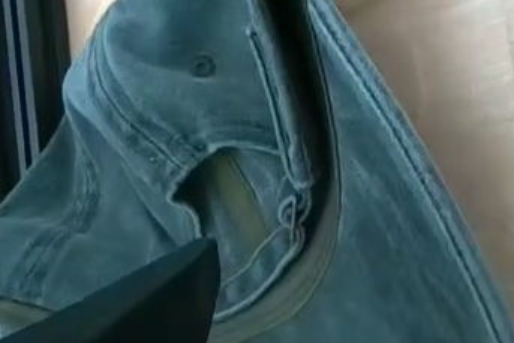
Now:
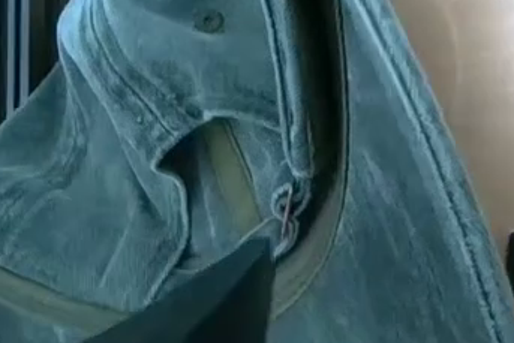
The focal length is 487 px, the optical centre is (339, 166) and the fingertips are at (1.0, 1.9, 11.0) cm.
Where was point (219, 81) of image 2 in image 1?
[218, 117]
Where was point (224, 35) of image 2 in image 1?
[216, 77]
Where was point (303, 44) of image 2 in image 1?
[289, 78]
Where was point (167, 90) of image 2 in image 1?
[173, 131]
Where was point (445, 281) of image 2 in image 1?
[429, 251]
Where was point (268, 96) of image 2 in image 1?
[263, 124]
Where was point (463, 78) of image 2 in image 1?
[426, 87]
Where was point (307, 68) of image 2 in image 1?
[296, 97]
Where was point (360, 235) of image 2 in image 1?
[358, 229]
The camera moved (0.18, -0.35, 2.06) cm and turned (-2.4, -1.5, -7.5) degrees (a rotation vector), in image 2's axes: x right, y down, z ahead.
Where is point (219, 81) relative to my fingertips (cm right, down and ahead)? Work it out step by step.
Match in image 1: (218, 117)
Lens distortion: small
Without the rotation = (218, 117) rotated by (2.4, 1.5, 7.5) degrees = (240, 82)
Shift in x = 240 - 219 = 21 px
Pixels from centre = 240 - 339 = -99 px
Depth = (focal length * move right - pixels from centre * move ahead) / shift = (487 * 0.18 - (-99) * 2.06) / 21 = (87.66 - (-203.94)) / 21 = 291.6 / 21 = 13.9 cm
Right of the camera = (x - centre x) * depth / focal length = (219 - 339) * 13.9 / 487 = -3.4 cm
Down from the camera = (y - centre y) * depth / focal length = (81 - 166) * 13.9 / 487 = -2.4 cm
Offset = (right, down, depth) - fingertips = (-3.4, -2.4, 13.9) - (1.0, 1.9, 11.0) = (-4.4, -4.3, 2.9) cm
Between the fingers? no
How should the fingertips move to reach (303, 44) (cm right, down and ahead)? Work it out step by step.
Match in image 1: (289, 78)
Lens distortion: small
Without the rotation = (289, 78) rotated by (2.4, 1.5, 7.5) degrees = (315, 52)
Shift in x = 315 - 303 = 12 px
Pixels from centre = 315 - 339 = -24 px
Depth = (focal length * move right - pixels from centre * move ahead) / shift = (487 * 0.18 - (-24) * 2.06) / 12 = (87.66 - (-49.44)) / 12 = 137.1 / 12 = 11.4 cm
Right of the camera = (x - centre x) * depth / focal length = (303 - 339) * 11.4 / 487 = -0.8 cm
Down from the camera = (y - centre y) * depth / focal length = (44 - 166) * 11.4 / 487 = -2.9 cm
Offset = (right, down, depth) - fingertips = (-0.8, -2.9, 11.4) - (1.0, 1.9, 11.0) = (-1.8, -4.8, 0.4) cm
Between the fingers? no
